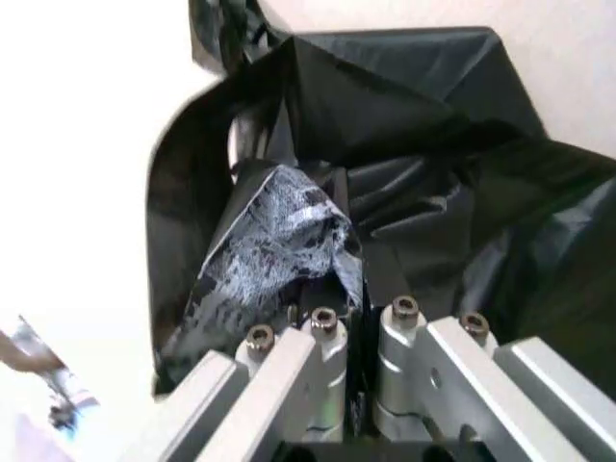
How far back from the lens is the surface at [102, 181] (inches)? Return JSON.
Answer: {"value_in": 14.8}
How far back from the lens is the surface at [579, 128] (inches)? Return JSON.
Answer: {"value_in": 9.7}
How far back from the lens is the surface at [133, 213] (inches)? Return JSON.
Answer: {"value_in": 15.1}
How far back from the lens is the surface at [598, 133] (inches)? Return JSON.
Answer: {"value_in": 9.6}
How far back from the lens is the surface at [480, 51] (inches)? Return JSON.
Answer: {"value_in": 9.0}
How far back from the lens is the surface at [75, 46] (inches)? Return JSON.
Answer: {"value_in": 12.8}
